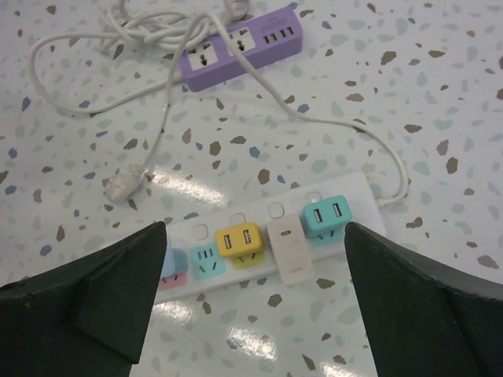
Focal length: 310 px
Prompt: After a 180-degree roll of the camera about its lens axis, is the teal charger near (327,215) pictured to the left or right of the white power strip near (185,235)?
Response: Left

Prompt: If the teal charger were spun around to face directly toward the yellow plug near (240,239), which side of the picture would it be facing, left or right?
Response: Left

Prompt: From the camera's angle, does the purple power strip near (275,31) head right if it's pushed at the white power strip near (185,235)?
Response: No

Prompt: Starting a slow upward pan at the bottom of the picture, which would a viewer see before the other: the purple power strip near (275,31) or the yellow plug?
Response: The yellow plug

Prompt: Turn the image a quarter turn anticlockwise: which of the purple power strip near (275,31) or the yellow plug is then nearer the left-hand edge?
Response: The purple power strip

